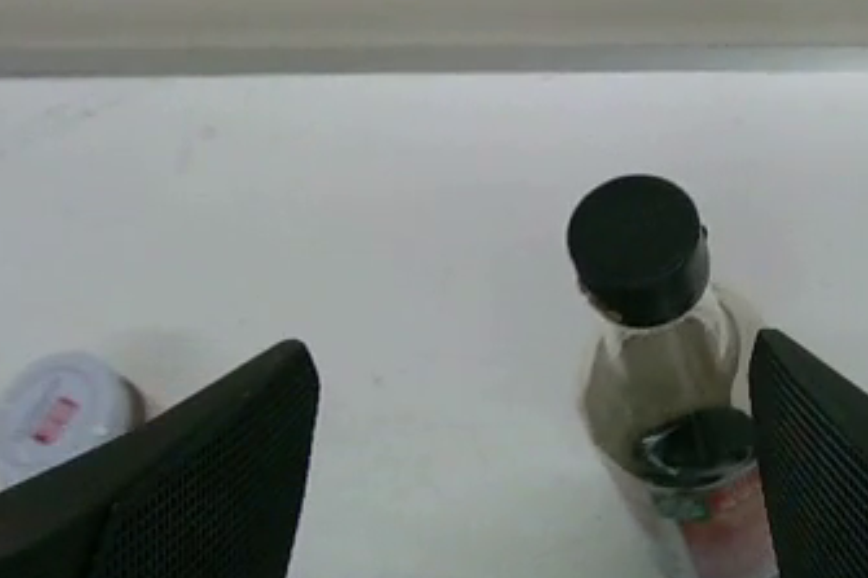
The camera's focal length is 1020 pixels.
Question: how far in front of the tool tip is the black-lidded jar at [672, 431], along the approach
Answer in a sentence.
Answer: Ignoring sideways offset, the black-lidded jar at [672, 431] is ahead of the fingertips along the gripper's pointing direction by 5.8 cm.

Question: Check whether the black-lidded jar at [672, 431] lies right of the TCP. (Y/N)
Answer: Y

